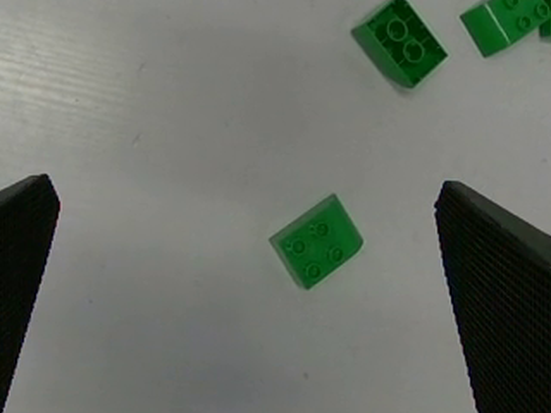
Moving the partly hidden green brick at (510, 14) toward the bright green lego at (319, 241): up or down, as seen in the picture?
Down
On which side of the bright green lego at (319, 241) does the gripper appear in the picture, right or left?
Left
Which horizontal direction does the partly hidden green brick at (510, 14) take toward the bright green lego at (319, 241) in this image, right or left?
Left
